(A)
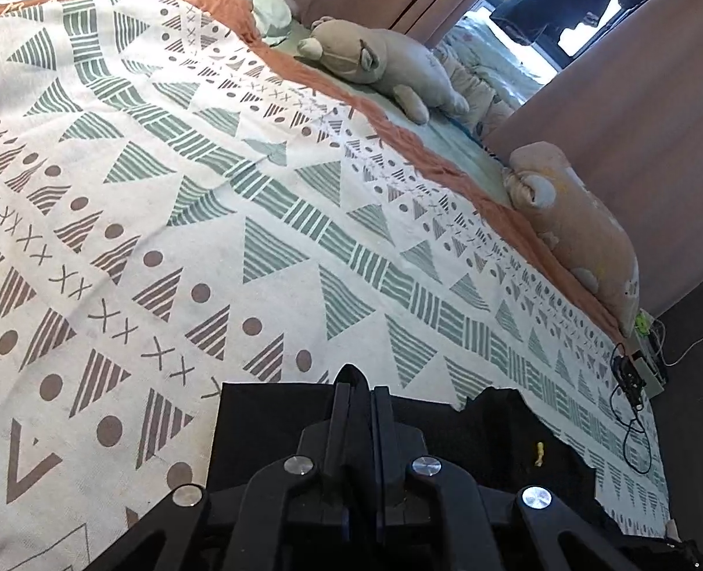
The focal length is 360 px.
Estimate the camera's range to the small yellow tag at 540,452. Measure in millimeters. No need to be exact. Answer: 303
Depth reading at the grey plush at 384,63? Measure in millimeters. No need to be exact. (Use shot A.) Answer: 818
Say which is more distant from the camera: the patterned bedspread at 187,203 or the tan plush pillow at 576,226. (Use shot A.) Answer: tan plush pillow
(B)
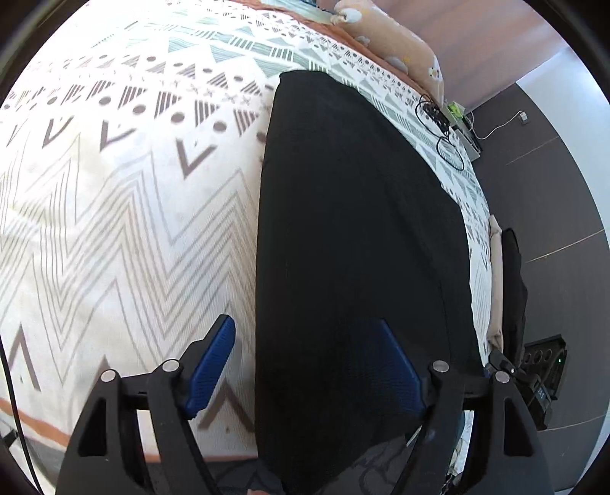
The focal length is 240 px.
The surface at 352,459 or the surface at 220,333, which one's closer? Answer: surface at 220,333
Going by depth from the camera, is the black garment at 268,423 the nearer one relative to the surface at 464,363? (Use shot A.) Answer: Yes.
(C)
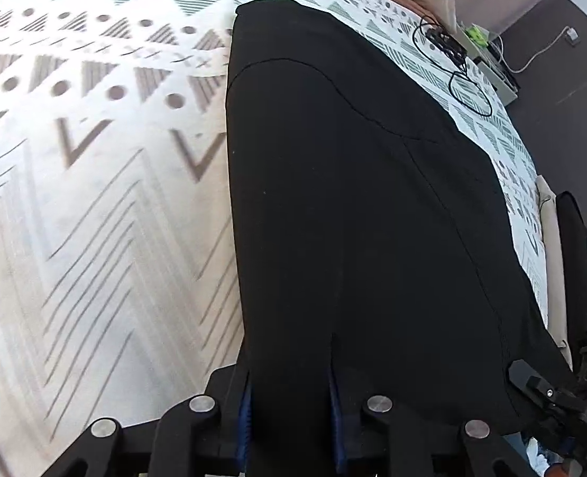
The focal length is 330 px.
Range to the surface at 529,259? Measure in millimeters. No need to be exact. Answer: 406
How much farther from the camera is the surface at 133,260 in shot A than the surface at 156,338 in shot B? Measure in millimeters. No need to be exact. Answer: 91
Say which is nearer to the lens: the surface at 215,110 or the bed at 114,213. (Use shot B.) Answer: bed at 114,213
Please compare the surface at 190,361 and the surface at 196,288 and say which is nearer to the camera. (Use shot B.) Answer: surface at 190,361
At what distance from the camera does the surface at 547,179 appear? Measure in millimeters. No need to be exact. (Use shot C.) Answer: 1215
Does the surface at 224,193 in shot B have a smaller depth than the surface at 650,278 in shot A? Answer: Yes.
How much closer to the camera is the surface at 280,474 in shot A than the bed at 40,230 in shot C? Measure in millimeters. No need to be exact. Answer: 68
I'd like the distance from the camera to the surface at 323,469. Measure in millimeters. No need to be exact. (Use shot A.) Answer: 77
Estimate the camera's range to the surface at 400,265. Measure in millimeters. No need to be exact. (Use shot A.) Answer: 403
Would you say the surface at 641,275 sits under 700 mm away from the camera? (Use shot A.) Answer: No.
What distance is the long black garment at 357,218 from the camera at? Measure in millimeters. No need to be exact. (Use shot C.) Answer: 222
